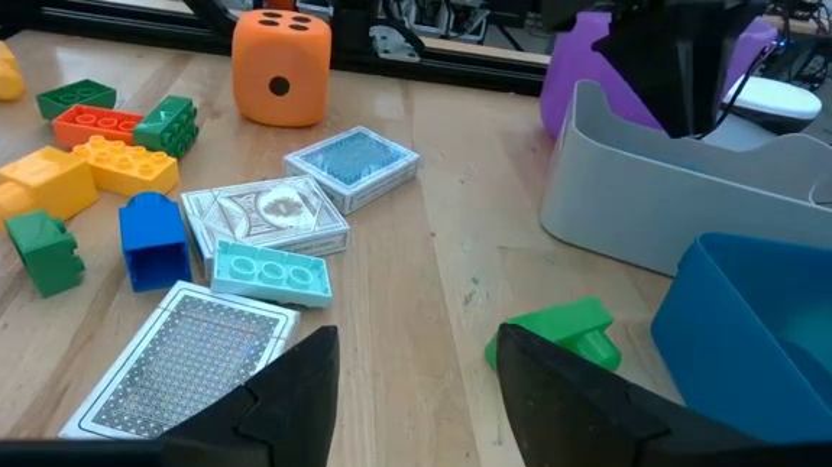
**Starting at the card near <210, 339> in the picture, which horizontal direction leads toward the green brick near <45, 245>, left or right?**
left

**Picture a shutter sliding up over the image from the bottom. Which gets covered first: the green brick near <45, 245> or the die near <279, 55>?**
the green brick

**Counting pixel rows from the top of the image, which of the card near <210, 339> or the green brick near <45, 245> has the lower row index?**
the green brick

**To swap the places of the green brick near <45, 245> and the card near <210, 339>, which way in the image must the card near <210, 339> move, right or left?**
left

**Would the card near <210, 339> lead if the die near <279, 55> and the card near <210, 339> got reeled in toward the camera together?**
yes

